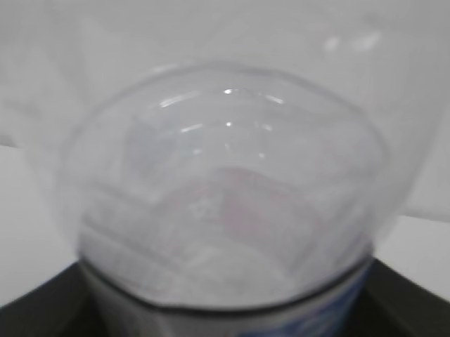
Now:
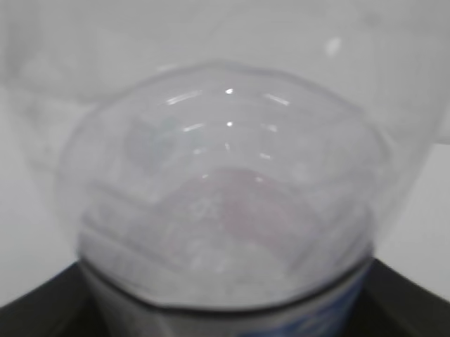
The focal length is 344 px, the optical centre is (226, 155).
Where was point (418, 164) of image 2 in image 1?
[391, 239]
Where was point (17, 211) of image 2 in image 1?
[29, 268]
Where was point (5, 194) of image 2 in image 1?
[19, 251]
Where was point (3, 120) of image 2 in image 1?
[19, 176]
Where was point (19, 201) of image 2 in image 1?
[31, 259]
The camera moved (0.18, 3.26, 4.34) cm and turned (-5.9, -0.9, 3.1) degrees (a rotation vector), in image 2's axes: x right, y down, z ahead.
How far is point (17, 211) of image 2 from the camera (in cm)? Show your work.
Match in image 1: (29, 268)
Lens distortion: small
Without the rotation = (29, 268) rotated by (5.9, 0.9, -3.1) degrees = (47, 239)
Parallax in x = 47 - 17 = 30 px
Pixels from centre = 47 - 226 = -179 px
Depth = (focal length × move right - pixels from centre × move ahead) / parallax = (344 × 0.18 - (-179) × 4.34) / 30 = (61.92 - (-776.86)) / 30 = 838.78 / 30 = 28.0 cm
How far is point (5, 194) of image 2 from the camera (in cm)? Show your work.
Match in image 1: (19, 251)
Lens distortion: small
Without the rotation = (19, 251) rotated by (5.9, 0.9, -3.1) degrees = (36, 224)
Parallax in x = 36 - 5 = 31 px
Pixels from centre = 36 - 226 = -190 px
Depth = (focal length × move right - pixels from centre × move ahead) / parallax = (344 × 0.18 - (-190) × 4.34) / 31 = (61.92 - (-824.6)) / 31 = 886.52 / 31 = 28.6 cm
